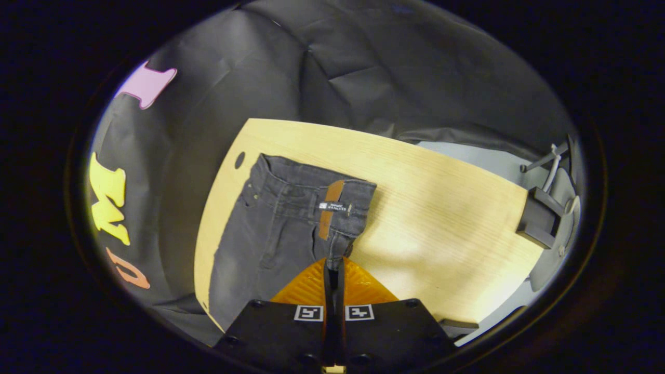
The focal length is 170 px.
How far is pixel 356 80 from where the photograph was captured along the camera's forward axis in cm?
62.7

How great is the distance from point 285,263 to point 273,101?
608mm

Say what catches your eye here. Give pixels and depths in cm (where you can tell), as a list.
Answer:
- dark bracket (537, 218)
- jeans (291, 208): 23.2 cm
- table (441, 218): 14.3 cm

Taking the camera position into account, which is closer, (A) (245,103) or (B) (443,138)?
(A) (245,103)

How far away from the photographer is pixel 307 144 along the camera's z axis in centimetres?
27.8

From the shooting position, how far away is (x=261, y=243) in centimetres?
24.7

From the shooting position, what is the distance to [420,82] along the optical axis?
1.759 ft

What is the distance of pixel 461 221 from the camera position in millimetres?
130

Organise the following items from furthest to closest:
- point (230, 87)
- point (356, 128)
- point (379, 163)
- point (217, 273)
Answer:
point (356, 128) → point (230, 87) → point (217, 273) → point (379, 163)

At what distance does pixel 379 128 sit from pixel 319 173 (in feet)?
2.719

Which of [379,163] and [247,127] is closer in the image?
[379,163]

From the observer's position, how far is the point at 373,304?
0.065 meters

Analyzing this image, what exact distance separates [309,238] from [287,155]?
0.182m

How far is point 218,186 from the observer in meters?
0.451

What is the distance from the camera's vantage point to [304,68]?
1.661 feet

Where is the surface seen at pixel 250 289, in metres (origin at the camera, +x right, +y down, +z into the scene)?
(-0.155, 0.210, 0.233)

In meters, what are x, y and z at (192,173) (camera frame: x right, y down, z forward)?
(-0.471, -0.068, 0.408)

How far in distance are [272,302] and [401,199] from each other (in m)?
0.162
